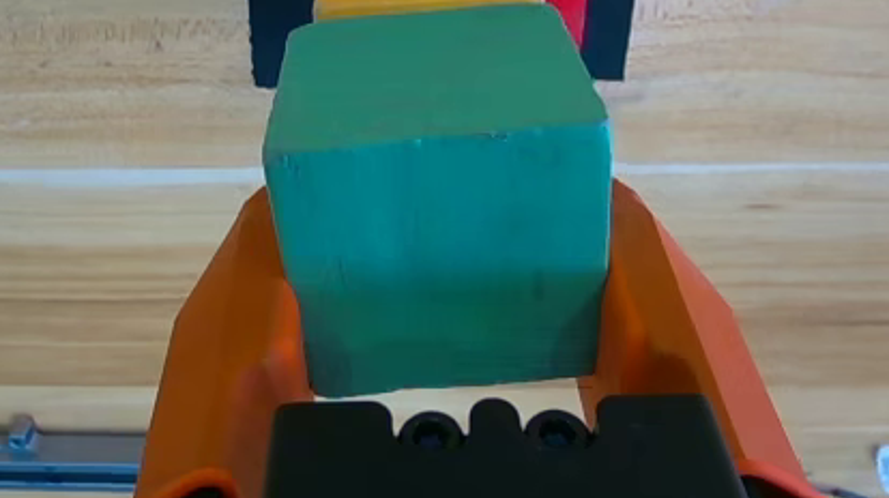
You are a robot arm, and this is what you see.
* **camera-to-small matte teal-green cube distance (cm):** 10.5
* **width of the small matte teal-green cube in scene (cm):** 4.2
